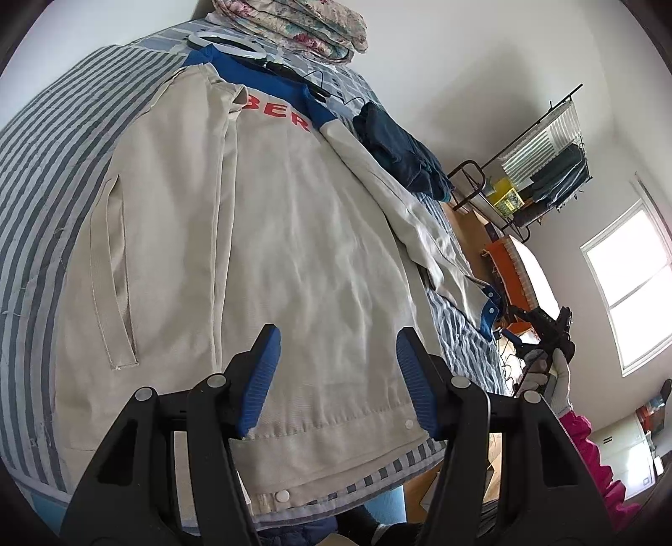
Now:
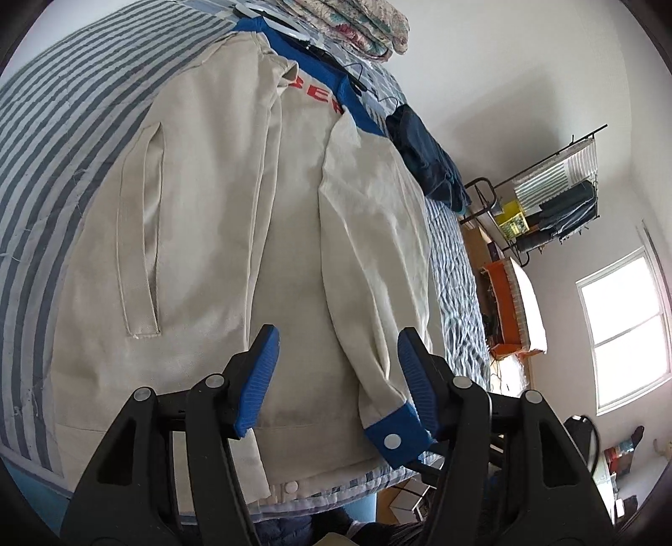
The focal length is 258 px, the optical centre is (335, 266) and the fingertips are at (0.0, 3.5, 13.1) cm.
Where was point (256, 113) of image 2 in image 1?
[209, 144]
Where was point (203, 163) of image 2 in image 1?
[160, 204]
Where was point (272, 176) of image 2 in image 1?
[230, 202]
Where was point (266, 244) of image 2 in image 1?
[231, 268]
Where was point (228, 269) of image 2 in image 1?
[194, 298]
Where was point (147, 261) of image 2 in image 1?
[119, 302]
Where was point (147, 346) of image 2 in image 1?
[128, 375]
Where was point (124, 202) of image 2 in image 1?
[94, 253]
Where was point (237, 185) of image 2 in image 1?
[196, 217]
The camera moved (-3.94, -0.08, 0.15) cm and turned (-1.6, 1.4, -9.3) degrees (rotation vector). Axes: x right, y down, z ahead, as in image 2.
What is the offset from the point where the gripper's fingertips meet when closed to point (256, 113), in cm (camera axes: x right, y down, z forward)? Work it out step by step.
In image 1: (209, 144)
Lens distortion: too large to triangulate
Estimated depth: about 24.6 cm
Right of the camera: about -8.9 cm
Down from the camera: about -17.5 cm
From the fingertips = (right, down, depth) - fingertips = (-8.9, -17.5, 24.6) - (0.0, 3.5, 13.1) = (-8.9, -21.0, 11.5) cm
Would the fingertips close on that exact spot? no
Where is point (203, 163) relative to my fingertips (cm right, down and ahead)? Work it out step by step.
In image 1: (160, 204)
Lens distortion: too large to triangulate
Estimated depth: about 17.9 cm
Right of the camera: about -10.8 cm
Down from the camera: about -8.5 cm
From the fingertips = (right, down, depth) - fingertips = (-10.8, -8.5, 17.9) - (0.0, 3.5, 13.1) = (-10.8, -12.0, 4.8) cm
Would the fingertips close on that exact spot? no
